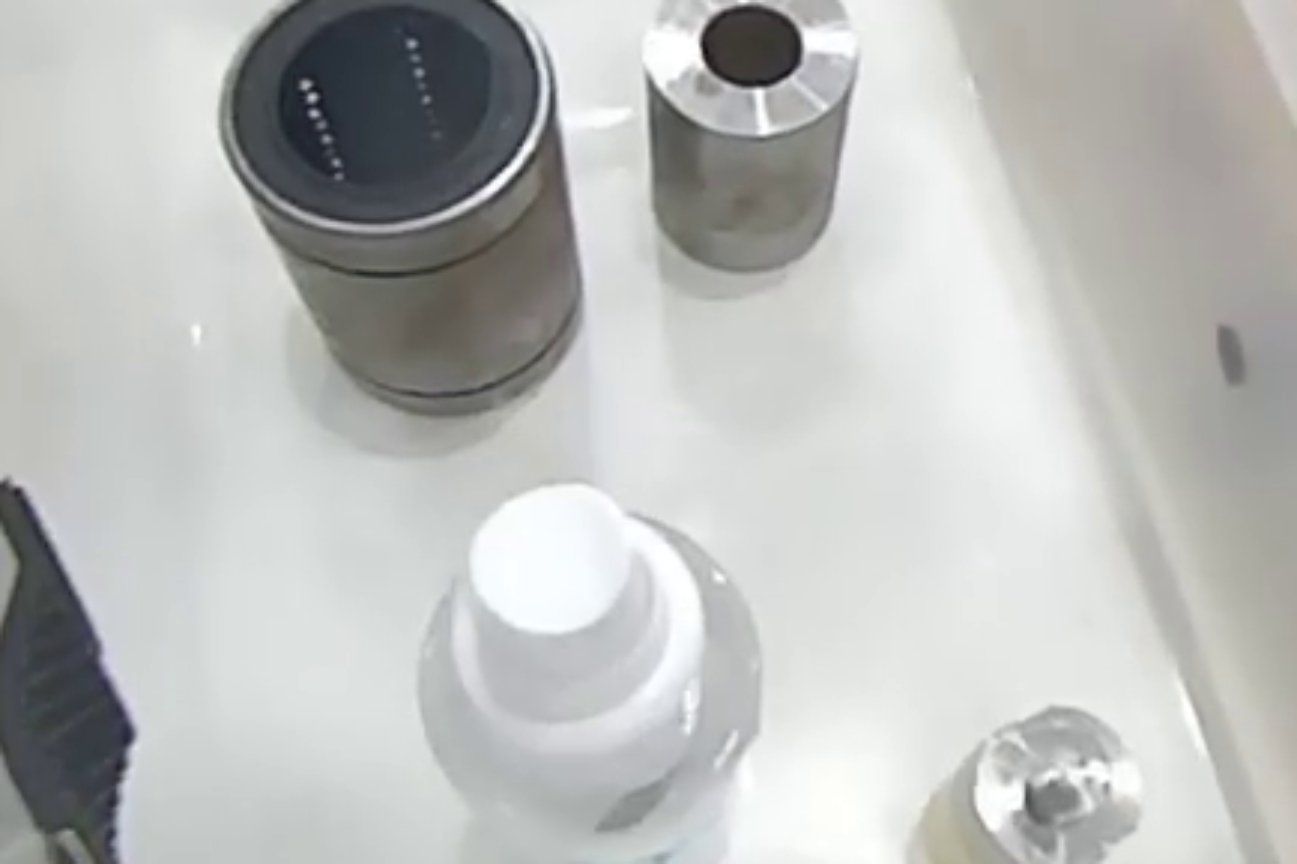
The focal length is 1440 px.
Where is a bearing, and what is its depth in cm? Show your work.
Pixel: (395, 192)
Endpoints: (280, 259), (558, 120)
Size in the image = sqrt((558 - 280)^2 + (259 - 120)^2) = 311 px
Physical size: about 4.6 cm
Distance from the camera = focal length * physical size / size in the image = 1440 * 4.6 / 311 = 21.3 cm
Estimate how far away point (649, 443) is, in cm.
27.5
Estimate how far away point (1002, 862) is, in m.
0.222
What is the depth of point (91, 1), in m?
0.291
